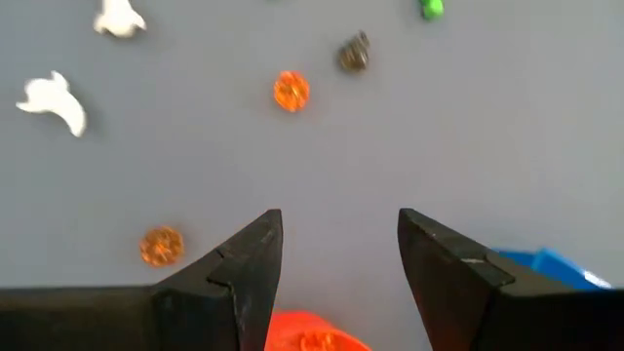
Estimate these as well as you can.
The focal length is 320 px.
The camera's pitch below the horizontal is 73 degrees.
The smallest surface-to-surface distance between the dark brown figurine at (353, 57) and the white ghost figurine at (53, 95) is 0.156 meters.
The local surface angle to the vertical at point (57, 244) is 90 degrees.
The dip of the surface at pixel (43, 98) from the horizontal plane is 13 degrees.
